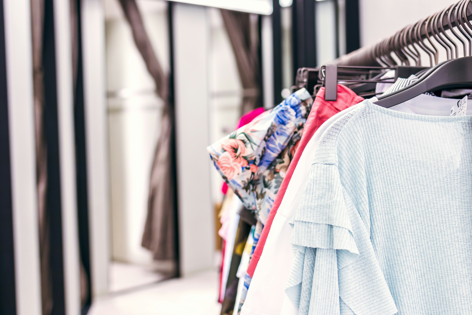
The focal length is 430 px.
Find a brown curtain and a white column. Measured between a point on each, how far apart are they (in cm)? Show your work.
Brown curtain: at (245, 55), depth ≈ 380.9 cm
White column: at (193, 137), depth ≈ 357.8 cm
Offset across the image ≈ 85.9 cm
Depth offset = 380.9 − 357.8 = 23.1 cm
Distance = √(offset across the image² + depth offset²) = √(85.9² + 23.1²) = 89.0 cm
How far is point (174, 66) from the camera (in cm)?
351.8
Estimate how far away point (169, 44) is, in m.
3.520
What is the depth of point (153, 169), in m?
3.480
